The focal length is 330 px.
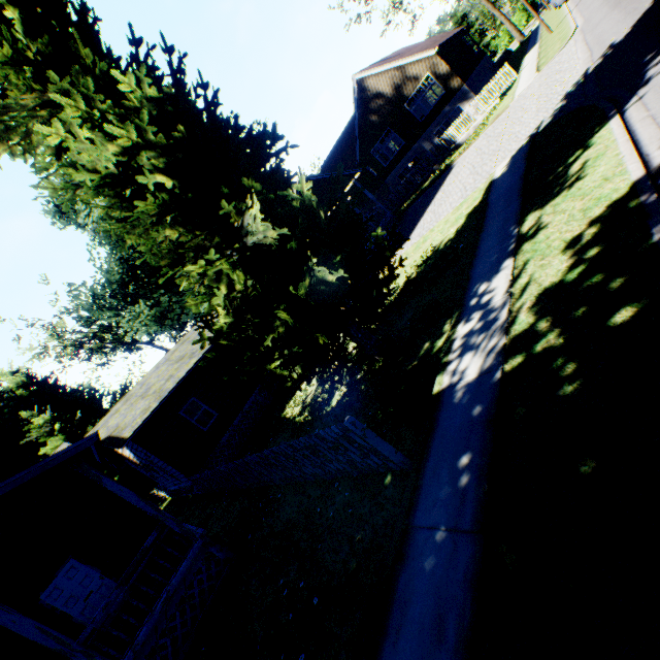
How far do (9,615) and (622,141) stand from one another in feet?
46.9

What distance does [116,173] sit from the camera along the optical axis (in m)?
7.02

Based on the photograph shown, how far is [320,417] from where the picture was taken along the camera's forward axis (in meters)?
10.0

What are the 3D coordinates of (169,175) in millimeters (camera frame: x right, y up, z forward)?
(-3200, 3077, 6586)

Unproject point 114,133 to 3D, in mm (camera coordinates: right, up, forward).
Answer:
(-3790, 3463, 5816)

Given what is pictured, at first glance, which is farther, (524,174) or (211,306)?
(524,174)

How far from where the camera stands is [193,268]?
6.71m

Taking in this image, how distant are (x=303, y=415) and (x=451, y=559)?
810 centimetres

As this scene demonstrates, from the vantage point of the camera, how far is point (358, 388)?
29.9 ft

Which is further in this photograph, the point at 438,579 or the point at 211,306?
the point at 211,306

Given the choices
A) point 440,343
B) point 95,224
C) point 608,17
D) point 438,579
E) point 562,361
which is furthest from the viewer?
point 95,224

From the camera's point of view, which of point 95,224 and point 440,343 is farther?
point 95,224

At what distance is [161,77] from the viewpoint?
797cm

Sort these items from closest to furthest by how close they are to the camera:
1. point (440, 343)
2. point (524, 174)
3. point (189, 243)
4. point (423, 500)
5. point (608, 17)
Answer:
point (423, 500), point (440, 343), point (189, 243), point (524, 174), point (608, 17)

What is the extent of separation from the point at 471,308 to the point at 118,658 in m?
10.8

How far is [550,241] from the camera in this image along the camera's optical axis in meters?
5.84

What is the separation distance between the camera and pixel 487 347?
533cm

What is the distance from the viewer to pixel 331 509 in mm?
6152

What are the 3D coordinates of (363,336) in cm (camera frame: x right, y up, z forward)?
(91, -18, 900)

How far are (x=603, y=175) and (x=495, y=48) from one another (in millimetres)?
67814

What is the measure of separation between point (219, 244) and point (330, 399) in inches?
220

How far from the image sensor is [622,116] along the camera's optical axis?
275 inches

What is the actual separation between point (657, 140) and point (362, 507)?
7.75m
